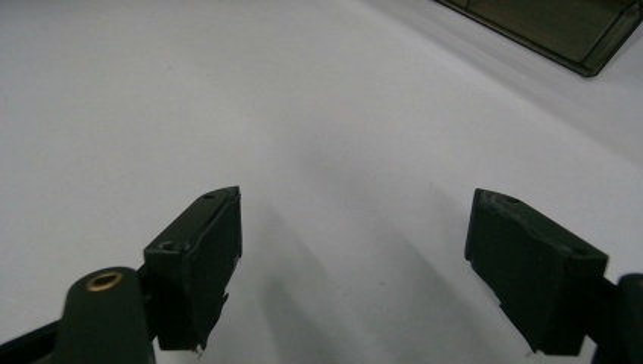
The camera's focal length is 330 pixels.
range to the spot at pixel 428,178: 137 mm
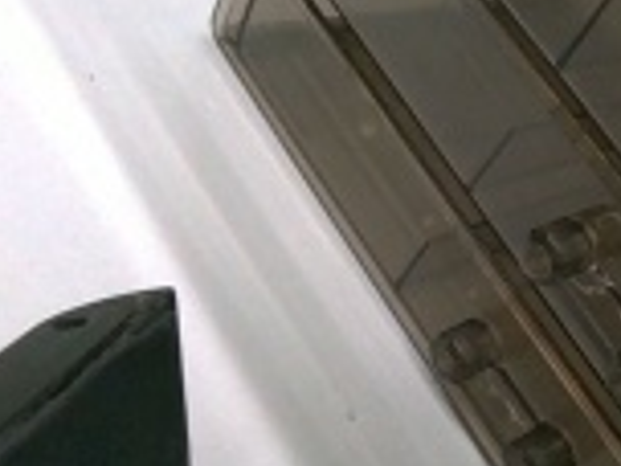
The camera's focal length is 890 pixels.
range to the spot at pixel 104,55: 214 mm
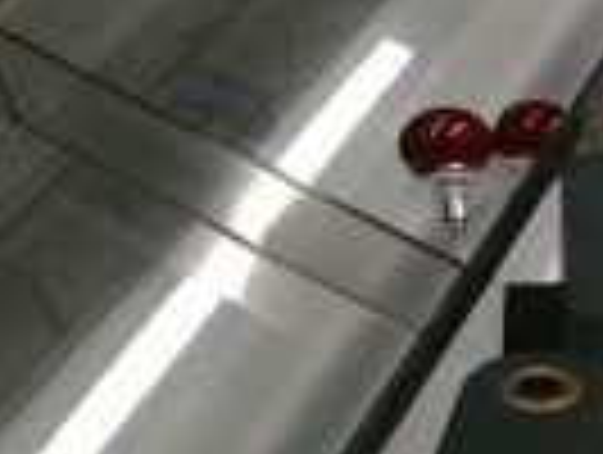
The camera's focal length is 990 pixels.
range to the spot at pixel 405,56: 226 mm
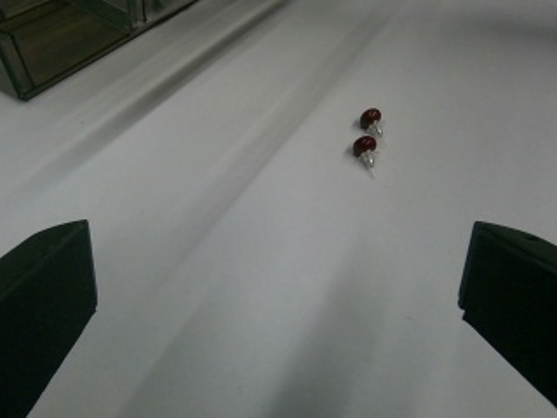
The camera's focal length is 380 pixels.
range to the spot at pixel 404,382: 130 mm
